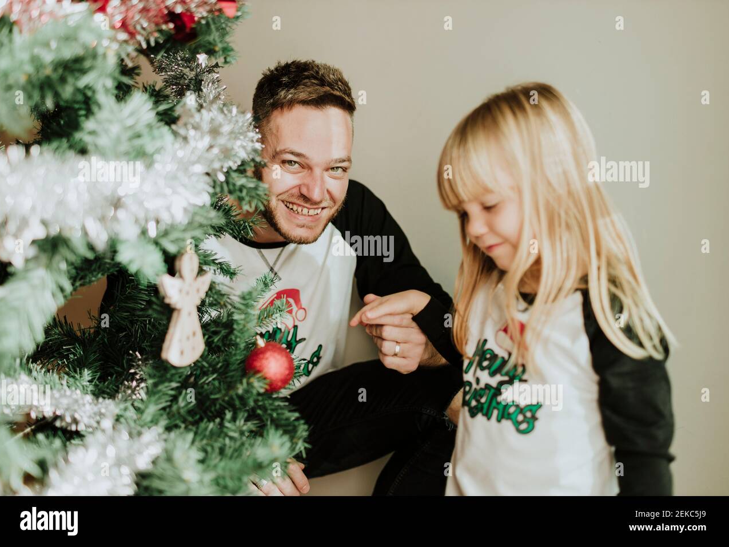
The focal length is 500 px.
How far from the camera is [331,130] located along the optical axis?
2.86 feet

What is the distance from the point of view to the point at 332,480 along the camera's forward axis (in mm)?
1053

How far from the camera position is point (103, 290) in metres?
1.04

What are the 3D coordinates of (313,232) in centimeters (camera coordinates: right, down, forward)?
(-10, -8, 96)

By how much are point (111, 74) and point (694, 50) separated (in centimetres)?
91

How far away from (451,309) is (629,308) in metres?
0.29

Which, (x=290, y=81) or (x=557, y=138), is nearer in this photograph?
(x=557, y=138)

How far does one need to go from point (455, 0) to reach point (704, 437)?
0.89m

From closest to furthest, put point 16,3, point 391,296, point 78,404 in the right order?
point 16,3
point 78,404
point 391,296

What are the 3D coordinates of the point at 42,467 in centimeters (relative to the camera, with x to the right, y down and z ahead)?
(-38, 23, 60)

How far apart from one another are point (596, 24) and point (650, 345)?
566mm

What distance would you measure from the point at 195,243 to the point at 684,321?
828 mm

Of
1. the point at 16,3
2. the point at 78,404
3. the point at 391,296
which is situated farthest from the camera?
the point at 391,296

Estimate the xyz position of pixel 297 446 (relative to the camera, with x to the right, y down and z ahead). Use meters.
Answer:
(-0.09, 0.23, 0.67)

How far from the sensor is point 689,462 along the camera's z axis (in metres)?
0.89

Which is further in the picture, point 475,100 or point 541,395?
point 475,100

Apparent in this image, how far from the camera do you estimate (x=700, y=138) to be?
867mm

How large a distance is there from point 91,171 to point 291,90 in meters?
0.42

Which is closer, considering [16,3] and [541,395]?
[16,3]

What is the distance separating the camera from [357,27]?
93 centimetres

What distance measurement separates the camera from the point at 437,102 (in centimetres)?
95

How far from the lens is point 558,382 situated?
69 centimetres

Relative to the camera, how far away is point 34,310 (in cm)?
52
